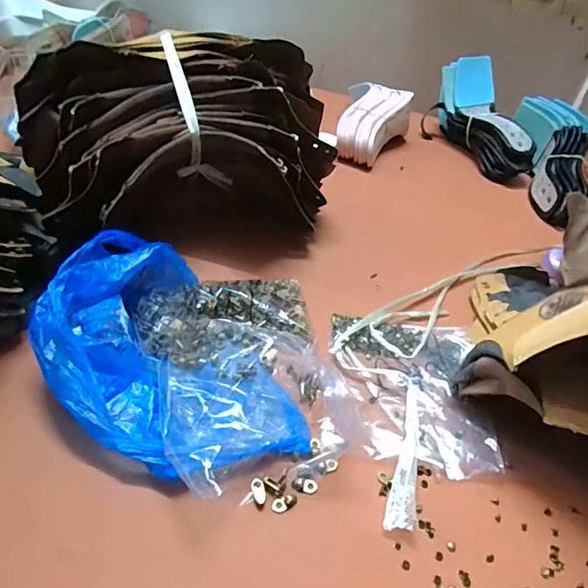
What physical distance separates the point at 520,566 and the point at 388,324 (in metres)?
0.23

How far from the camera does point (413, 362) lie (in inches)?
16.98

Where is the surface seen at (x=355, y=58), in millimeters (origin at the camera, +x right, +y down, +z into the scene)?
(131, -500, 985)

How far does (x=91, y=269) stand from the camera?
1.291 feet

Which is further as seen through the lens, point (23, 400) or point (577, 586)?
point (23, 400)

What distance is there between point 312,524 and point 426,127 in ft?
2.36

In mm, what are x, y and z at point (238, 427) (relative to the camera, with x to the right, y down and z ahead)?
(-44, 105, 361)

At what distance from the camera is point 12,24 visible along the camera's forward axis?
2.889ft

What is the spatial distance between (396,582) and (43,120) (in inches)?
19.29

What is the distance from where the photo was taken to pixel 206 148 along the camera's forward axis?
1.619 feet

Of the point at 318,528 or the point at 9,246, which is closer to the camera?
the point at 318,528

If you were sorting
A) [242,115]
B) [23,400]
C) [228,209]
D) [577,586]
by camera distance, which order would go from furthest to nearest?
[228,209]
[242,115]
[23,400]
[577,586]

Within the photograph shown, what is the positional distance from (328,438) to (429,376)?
4.72 inches

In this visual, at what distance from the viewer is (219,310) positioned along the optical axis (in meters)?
0.43

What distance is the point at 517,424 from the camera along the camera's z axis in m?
0.38

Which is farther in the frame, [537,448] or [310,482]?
[537,448]

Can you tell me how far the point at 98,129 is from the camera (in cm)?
45.9

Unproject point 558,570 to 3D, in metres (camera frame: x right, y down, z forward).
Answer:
(0.182, 0.190, 0.313)

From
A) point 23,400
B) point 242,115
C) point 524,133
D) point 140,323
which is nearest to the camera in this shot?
point 23,400

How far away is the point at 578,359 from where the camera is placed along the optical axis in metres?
0.36

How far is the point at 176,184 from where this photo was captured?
51.4 centimetres

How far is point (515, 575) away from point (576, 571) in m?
0.04

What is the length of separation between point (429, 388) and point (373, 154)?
0.42 meters
